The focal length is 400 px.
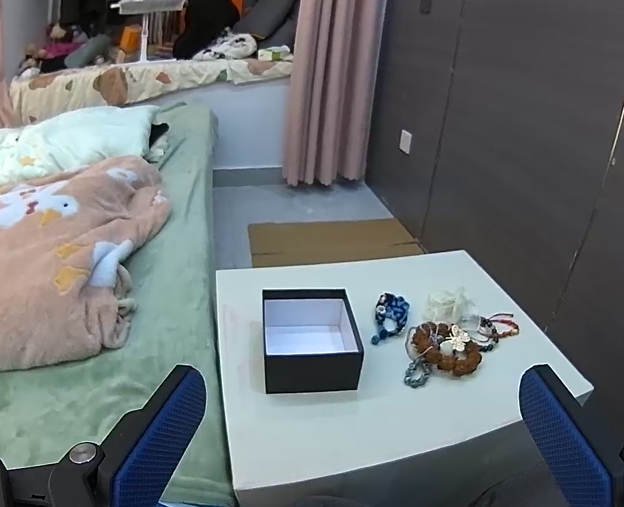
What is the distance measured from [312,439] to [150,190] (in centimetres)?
64.5

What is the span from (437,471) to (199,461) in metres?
0.25

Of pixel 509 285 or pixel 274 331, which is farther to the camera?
pixel 509 285

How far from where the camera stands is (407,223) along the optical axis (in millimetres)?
1717

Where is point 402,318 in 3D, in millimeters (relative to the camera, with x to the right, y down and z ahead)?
(121, 88, 525)

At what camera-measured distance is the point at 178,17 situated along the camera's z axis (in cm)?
216.2

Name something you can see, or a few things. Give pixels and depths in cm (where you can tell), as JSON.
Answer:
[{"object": "small white table", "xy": [390, 420], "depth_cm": 39.0}, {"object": "bed", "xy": [32, 374], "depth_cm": 39.0}, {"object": "open black box", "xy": [312, 342]}, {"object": "white pouch", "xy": [448, 304], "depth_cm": 53.8}, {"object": "brown bead bracelet", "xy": [448, 348]}, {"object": "pink blanket", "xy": [0, 264]}]

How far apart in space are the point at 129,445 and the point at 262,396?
1.165ft

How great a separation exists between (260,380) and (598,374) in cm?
78.9

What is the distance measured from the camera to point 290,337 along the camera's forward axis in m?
0.50

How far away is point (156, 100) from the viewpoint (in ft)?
5.70

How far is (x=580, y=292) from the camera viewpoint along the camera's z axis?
0.79 m

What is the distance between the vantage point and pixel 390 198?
1.86 metres

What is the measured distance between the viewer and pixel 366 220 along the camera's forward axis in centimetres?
180.0

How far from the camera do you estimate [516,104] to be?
0.96 m

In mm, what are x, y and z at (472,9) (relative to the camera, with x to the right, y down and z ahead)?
(510, -823, 1079)

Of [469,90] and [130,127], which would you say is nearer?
[130,127]

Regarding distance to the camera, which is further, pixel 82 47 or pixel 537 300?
pixel 82 47
